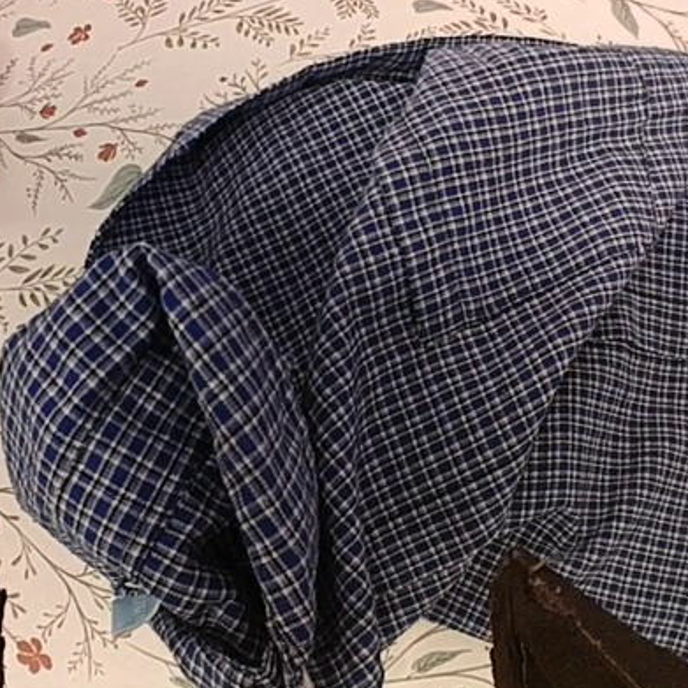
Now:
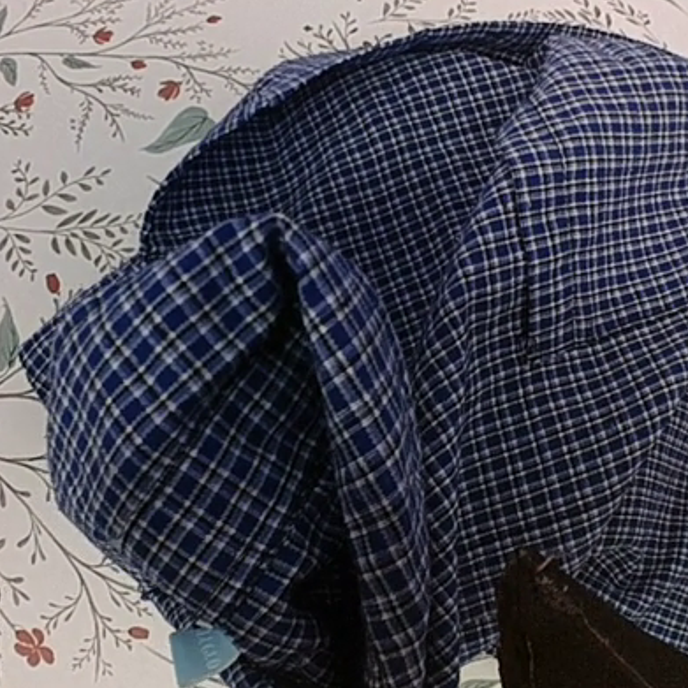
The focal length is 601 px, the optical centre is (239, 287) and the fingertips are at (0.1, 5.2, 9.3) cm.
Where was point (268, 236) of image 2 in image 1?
[136, 261]
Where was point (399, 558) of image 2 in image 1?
[267, 507]
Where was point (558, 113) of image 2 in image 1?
[422, 120]
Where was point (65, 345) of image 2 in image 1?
[5, 367]
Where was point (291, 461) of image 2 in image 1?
[183, 440]
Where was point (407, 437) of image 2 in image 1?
[271, 409]
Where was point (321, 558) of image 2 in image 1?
[216, 519]
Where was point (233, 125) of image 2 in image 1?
[149, 176]
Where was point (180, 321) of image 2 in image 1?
[78, 334]
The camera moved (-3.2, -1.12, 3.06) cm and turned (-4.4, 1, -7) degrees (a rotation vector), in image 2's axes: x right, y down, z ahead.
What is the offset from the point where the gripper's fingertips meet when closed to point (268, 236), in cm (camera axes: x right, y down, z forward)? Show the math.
Same point in image 1: (136, 261)
Lens distortion: small
Without the rotation = (136, 261) rotated by (4.4, -1, 7) degrees = (131, 201)
Disparity in x = 131 - 268 = -137 px
Pixels from centre = 131 - 239 = -108 px
Depth = (focal length × move right - pixels from centre × move ahead) / disparity = (601 × (-3.2) - (-108) × 3.06) / (-137) = (-1923.2 - (-330.48)) / (-137) = -1592.72 / (-137) = 11.6 cm
Right of the camera = (x - centre x) × depth / focal length = (268 - 239) × 11.6 / 601 = 0.6 cm
Down from the camera = (y - centre y) × depth / focal length = (236 - 287) × 11.6 / 601 = -1.0 cm
From the fingertips = (right, down, depth) - fingertips = (0.6, -1.0, 11.6) - (0.1, 5.2, 9.3) = (0.5, -6.2, 2.3) cm
Is that point where the fingertips would close? no
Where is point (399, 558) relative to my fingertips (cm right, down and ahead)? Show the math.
Same point in image 1: (267, 507)
Lens distortion: too large to triangulate
Depth by eye ≈ 10.4 cm
Right of the camera ≈ 3.1 cm
Down from the camera ≈ 5.2 cm
From the fingertips = (right, down, depth) - fingertips = (3.1, 5.2, 10.4) - (0.1, 5.2, 9.3) = (3.0, 0.0, 1.1) cm
Is that point where the fingertips would close? maybe
